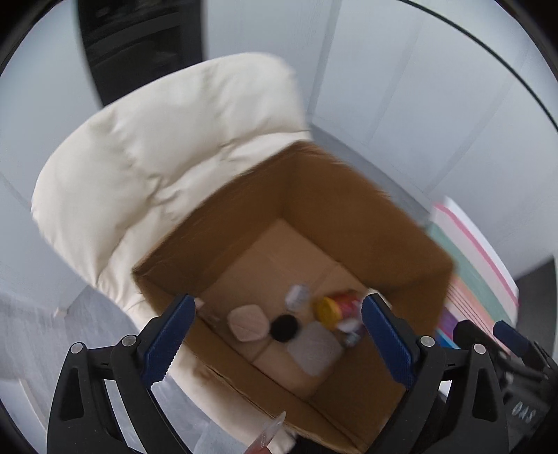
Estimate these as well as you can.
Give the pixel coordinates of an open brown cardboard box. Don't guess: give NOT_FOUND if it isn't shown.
x=366, y=217
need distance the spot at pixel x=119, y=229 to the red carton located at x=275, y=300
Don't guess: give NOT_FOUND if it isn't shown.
NOT_FOUND
